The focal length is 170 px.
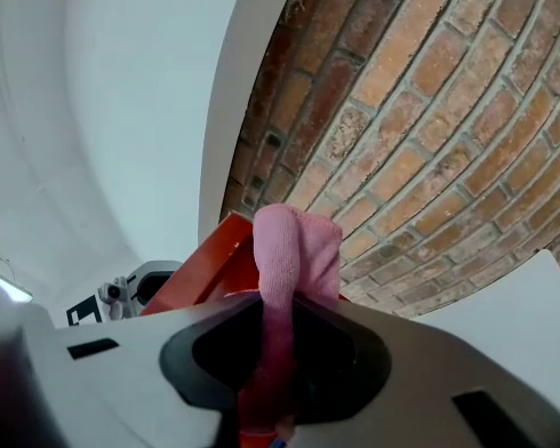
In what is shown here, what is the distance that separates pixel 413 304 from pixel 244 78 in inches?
26.40

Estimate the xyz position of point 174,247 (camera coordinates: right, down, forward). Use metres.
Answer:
(-0.447, 0.105, 0.667)

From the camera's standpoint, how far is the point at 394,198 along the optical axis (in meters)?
0.289

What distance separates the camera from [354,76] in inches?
7.88

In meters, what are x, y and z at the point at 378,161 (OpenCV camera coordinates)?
(0.174, -0.107, 0.266)

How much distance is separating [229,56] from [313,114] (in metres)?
0.170

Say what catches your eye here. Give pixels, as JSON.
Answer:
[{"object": "pink cloth", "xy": [294, 244]}]

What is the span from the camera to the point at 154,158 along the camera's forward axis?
340mm

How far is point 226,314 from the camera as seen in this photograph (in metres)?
0.071

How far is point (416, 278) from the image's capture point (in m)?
0.361

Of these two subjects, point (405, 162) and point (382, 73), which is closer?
point (382, 73)

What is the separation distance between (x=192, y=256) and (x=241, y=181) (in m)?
0.370

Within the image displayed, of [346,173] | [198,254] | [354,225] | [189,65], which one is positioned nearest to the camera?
[198,254]

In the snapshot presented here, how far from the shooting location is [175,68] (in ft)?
0.573

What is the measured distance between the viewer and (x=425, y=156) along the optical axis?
22.0 cm

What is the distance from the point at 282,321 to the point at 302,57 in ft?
1.165

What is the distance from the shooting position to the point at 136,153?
0.380 metres

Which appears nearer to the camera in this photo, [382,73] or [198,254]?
[198,254]
